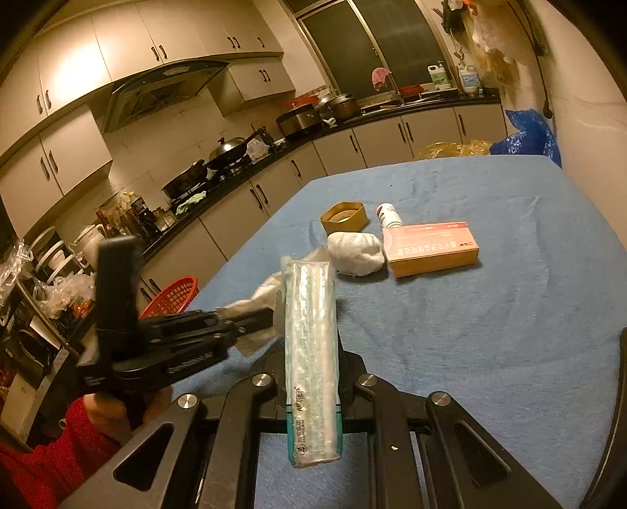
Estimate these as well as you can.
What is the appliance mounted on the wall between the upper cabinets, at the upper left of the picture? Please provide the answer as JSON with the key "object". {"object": "range hood"}
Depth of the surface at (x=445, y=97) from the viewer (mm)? 1117 mm
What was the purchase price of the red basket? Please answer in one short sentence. The photo does not show what the red basket cost, so its price cannot be determined.
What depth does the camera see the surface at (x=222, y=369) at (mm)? 251 mm
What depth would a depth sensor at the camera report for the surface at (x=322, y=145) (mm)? 1678 mm
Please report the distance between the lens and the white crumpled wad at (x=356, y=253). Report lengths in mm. 263 mm
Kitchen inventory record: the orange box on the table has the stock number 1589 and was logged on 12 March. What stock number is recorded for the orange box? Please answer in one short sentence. The recorded stock number of the orange box is 1589.
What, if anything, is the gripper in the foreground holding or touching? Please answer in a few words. A long, clear plastic-wrapped packet
